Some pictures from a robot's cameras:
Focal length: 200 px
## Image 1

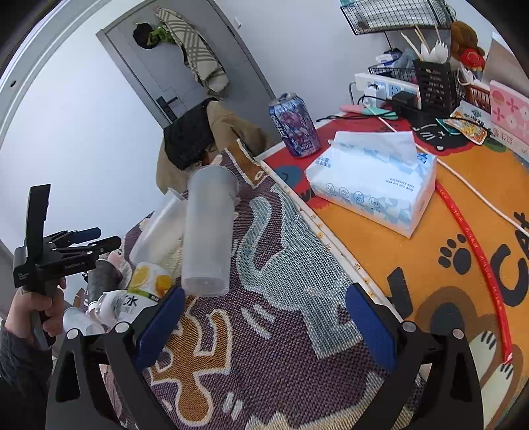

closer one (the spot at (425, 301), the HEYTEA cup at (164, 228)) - the spot at (425, 301)
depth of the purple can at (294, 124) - 30.3 centimeters
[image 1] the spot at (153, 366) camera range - 19.3 centimeters
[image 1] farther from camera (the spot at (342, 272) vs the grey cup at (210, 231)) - the grey cup at (210, 231)
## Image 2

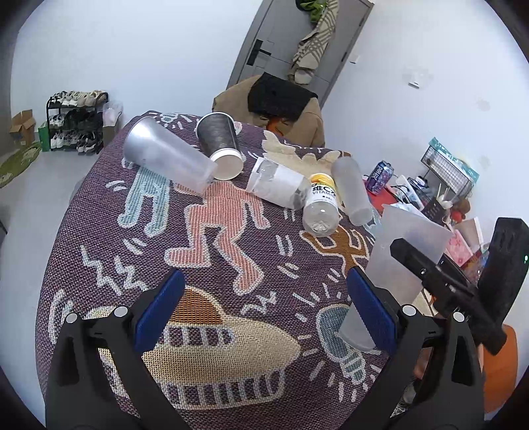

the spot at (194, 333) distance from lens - 16.9 centimeters
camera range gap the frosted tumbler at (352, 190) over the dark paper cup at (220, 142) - 9.8 centimeters
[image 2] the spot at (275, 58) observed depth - 128.9 centimeters
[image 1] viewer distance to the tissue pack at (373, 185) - 16.8 centimeters
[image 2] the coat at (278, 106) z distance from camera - 89.5 centimeters
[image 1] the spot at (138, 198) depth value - 150.1 centimeters
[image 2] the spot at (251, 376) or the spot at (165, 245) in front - the spot at (251, 376)
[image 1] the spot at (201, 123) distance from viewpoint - 71.1 centimeters
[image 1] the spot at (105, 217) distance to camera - 144.2 centimeters
